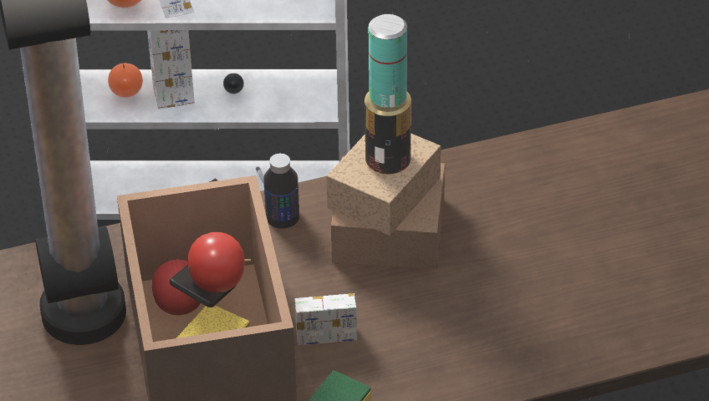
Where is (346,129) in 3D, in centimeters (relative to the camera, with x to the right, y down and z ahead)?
(-1.5, -13.4, 418.9)

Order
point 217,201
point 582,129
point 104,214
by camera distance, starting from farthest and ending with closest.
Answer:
point 104,214 > point 582,129 > point 217,201

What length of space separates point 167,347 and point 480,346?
18.90 inches

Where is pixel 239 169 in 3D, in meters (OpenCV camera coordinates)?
(-0.230, -0.063, 4.441)

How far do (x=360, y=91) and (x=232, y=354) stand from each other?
1.73 metres

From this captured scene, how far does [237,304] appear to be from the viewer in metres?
3.21

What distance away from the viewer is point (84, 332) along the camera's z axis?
3.14 meters

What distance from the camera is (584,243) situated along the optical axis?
3292 mm

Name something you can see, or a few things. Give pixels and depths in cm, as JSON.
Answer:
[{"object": "can", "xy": [388, 136], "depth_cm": 313.7}]

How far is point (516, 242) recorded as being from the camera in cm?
329.5

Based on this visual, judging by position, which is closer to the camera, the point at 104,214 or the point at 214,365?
the point at 214,365

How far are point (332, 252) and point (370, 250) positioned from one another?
0.06 meters

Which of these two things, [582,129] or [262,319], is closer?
[262,319]

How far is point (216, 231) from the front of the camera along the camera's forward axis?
3.20 meters

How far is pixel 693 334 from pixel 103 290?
0.84m

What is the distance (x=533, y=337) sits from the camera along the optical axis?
3158 mm

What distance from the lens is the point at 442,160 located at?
342.3cm

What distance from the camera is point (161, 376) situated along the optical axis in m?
2.96
